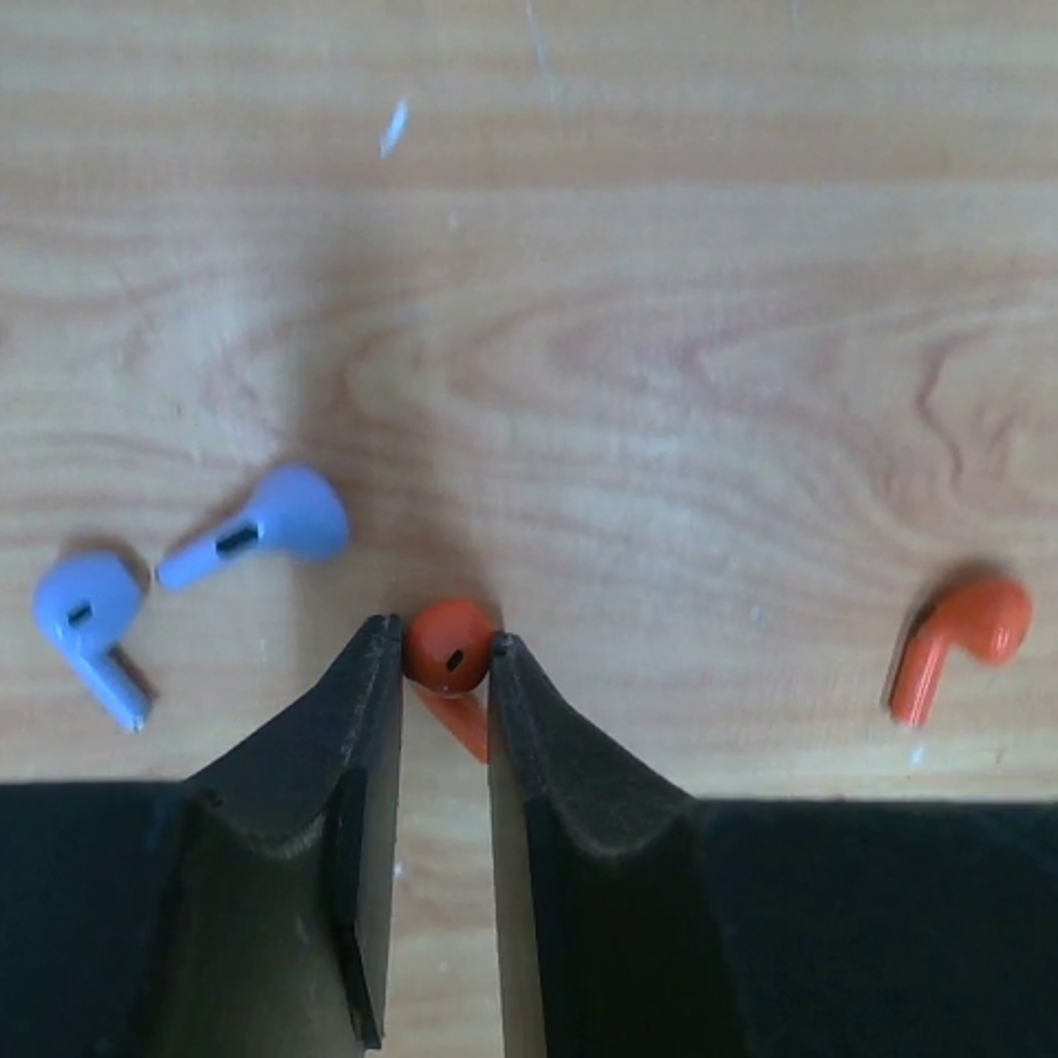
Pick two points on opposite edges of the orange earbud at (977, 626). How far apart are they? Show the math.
True size ~ 2.8 cm
Edge pixels: (894, 688), (1025, 591)
Size in pixels = sqrt((1025 - 894)**2 + (688 - 591)**2) = 163 px
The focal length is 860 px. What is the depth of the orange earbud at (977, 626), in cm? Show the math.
Distance = focal length * true size / size in pixels = 860 * 2.8 / 163 = 14.8 cm
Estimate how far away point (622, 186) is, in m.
0.127
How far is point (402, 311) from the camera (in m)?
0.132
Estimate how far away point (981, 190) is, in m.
0.130
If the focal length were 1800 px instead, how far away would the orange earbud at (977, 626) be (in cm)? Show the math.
Distance = focal length * true size / size in pixels = 1800 * 2.8 / 163 = 30.9 cm
